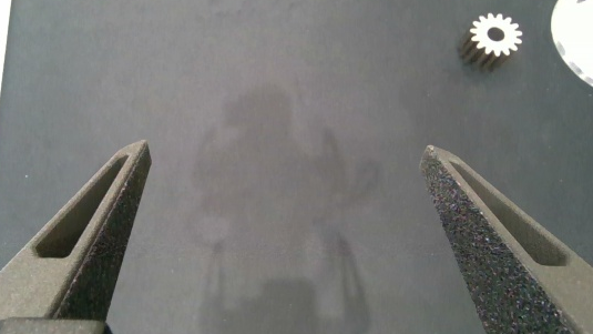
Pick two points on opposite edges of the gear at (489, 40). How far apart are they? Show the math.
Physical size ~ 3.9 cm
Edges: (471, 29), (510, 54)
Size in pixels = sqrt((510 - 471)**2 + (54 - 29)**2) = 46 px
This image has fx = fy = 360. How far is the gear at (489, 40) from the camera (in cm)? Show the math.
Distance = focal length * physical size / size in pixels = 360 * 3.9 / 46 = 30.5 cm
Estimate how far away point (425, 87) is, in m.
0.331
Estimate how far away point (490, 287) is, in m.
0.087
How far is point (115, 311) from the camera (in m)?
0.297
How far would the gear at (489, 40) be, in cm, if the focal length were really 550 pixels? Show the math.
Distance = focal length * physical size / size in pixels = 550 * 3.9 / 46 = 46.6 cm
